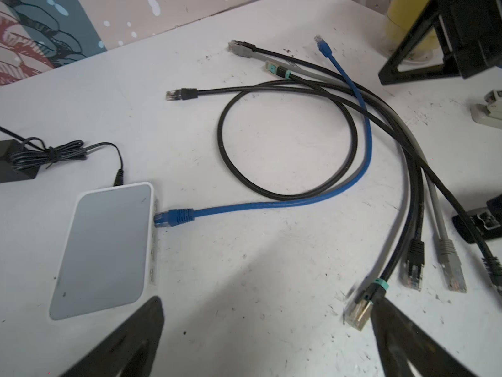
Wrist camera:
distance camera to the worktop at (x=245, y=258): 0.196m
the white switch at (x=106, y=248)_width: 0.071m
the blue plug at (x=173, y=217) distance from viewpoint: 0.198m
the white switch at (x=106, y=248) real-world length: 0.100m
